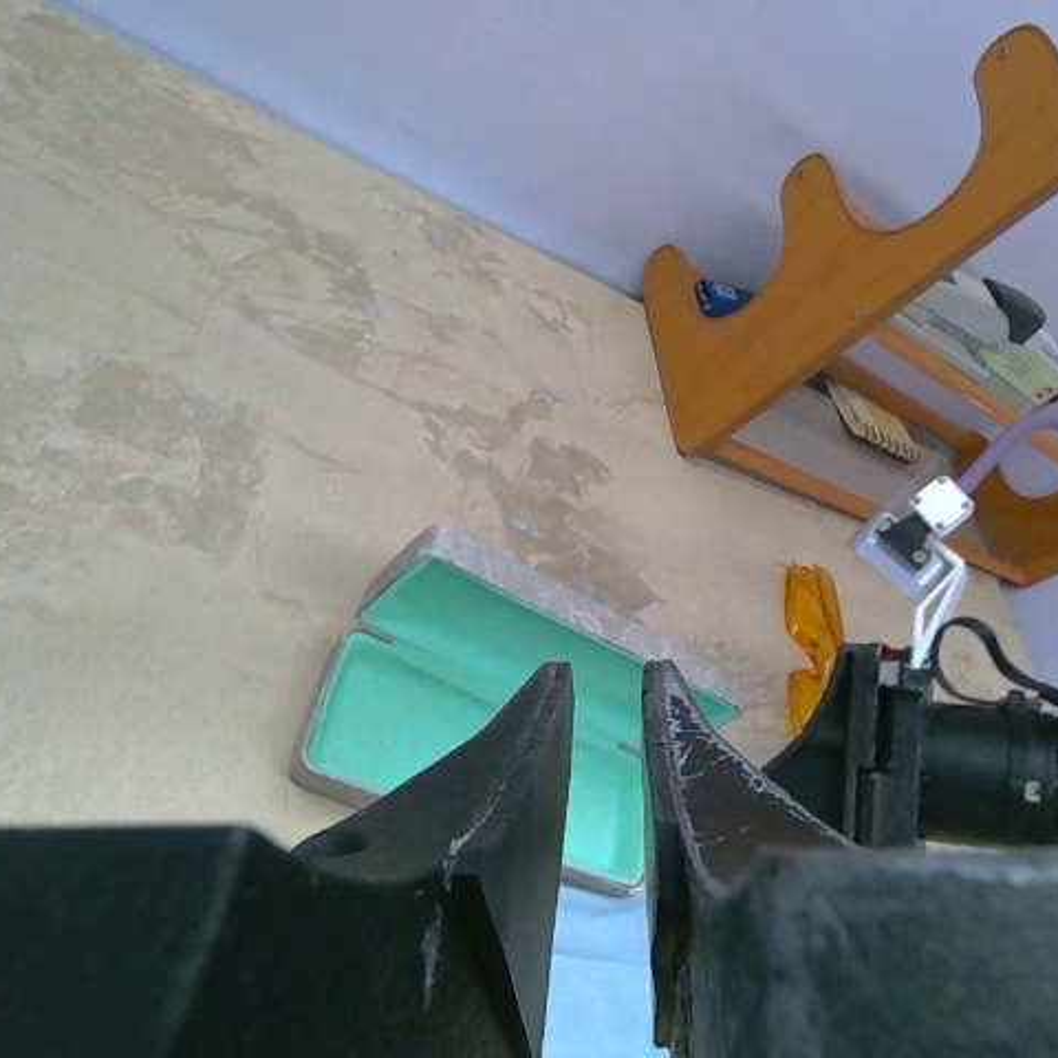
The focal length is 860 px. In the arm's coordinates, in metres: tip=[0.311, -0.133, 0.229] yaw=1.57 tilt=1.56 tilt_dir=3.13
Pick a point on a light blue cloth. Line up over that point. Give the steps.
Light blue cloth: at (602, 990)
Spot straight below the gripper: (210, 959)
Gap right in the picture ≈ 0.157 m
Gap up in the picture ≈ 0.015 m, after correcting for the viewing angle (in raw pixels, the point is below the landing spot)
Picture right, in the arm's axes = (cos(yaw), sin(yaw)) = (cos(1.57), sin(1.57)) = (0.001, 1.000)
Picture up, in the arm's axes = (-sin(yaw), cos(yaw)) = (-1.000, 0.001)
Move = gap right × picture right + gap up × picture up = 0.157 × (0.001, 1.000) + 0.015 × (-1.000, 0.001) = (-0.015, 0.157) m
Target = tip + move = (0.311, -0.133) + (-0.015, 0.157) = (0.296, 0.024) m
Distance to move = √((-0.015)² + 0.157²) = 0.158 m
Lined up to begin with (within 0.02 m)? 0.158 ≥ 0.02, so no
